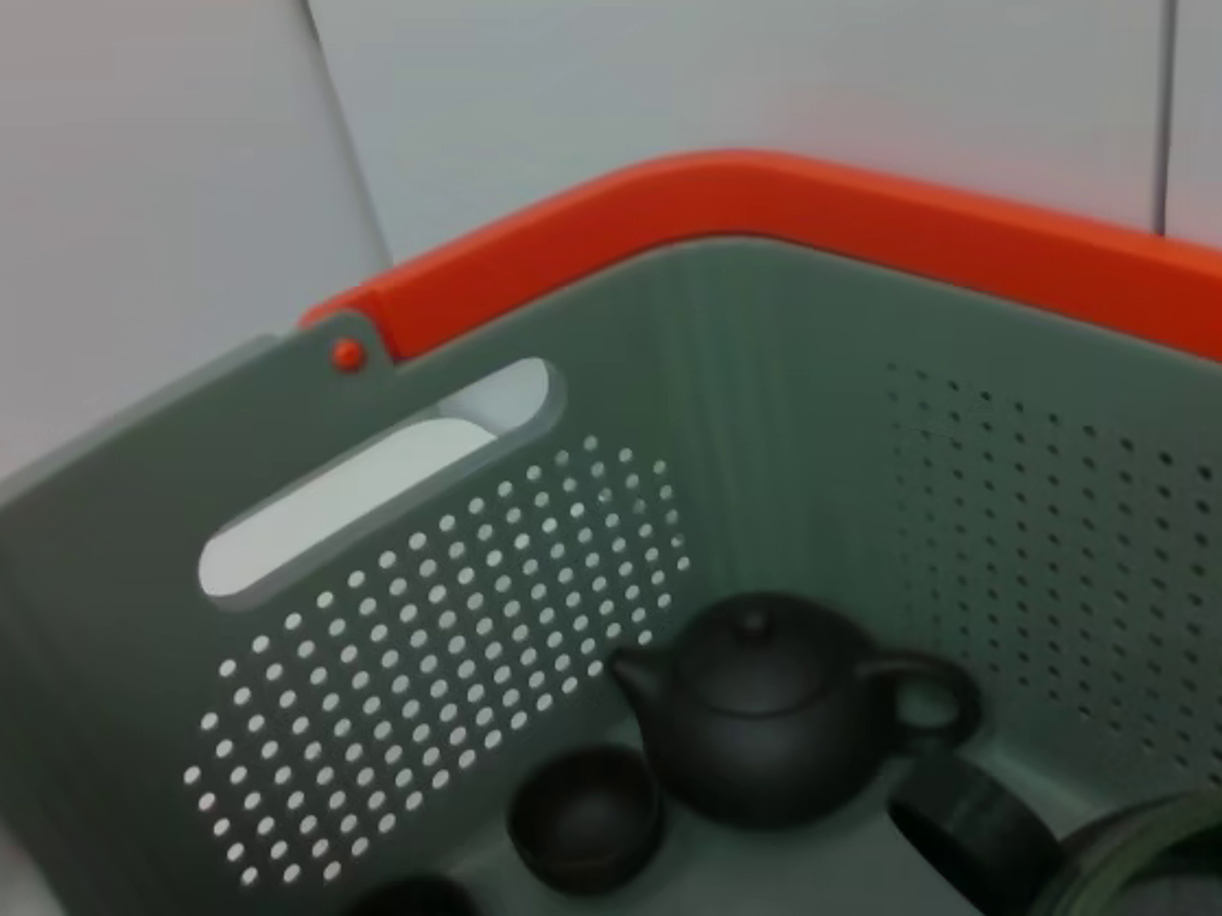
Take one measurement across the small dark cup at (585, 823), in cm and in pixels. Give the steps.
True span: about 4.7 cm
Edge pixels: (520, 857), (653, 790)
Apparent span = sqrt((653 - 520)^2 + (857 - 790)^2) = 149 px
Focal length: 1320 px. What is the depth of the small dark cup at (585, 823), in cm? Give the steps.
Depth = focal length * true span / apparent span = 1320 * 4.7 / 149 = 41.6 cm
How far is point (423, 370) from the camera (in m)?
0.37
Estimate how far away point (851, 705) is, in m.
0.42
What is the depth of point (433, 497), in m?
0.39
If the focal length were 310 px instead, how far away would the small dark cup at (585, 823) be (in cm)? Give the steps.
Depth = focal length * true span / apparent span = 310 * 4.7 / 149 = 9.8 cm
